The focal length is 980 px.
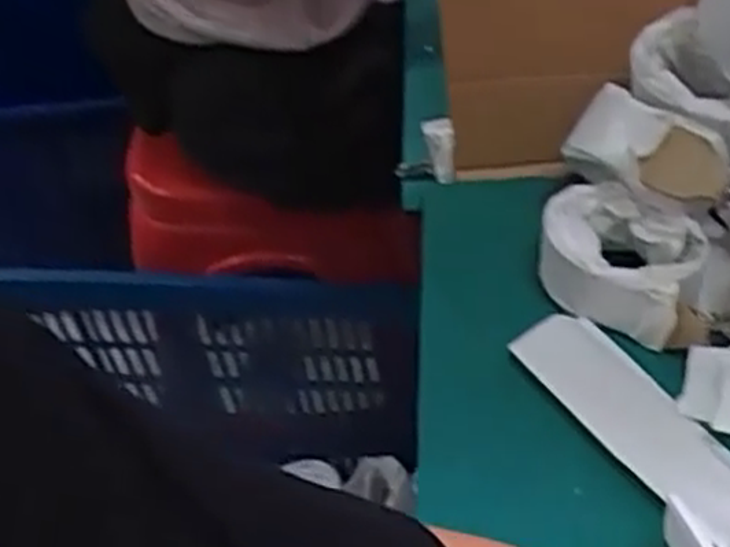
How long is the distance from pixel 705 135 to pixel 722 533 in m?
0.255

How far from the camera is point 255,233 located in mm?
1196

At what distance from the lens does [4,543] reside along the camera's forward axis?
0.685ft

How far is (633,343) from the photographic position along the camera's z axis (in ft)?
1.877

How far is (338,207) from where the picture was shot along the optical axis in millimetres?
1105

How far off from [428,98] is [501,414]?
0.378 metres

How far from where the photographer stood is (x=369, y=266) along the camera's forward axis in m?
1.133

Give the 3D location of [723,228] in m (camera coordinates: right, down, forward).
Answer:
(0.237, -0.032, 0.625)

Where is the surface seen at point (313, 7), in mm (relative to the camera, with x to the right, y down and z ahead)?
(-38, -262, 1065)

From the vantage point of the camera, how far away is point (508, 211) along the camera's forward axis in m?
0.678

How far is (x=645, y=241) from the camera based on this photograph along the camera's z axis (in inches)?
23.76

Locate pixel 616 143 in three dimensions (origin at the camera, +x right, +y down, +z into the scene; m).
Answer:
(0.159, -0.083, 0.614)

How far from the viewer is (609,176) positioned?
626 mm

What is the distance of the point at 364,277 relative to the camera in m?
1.147

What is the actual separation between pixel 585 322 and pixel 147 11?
0.679 meters
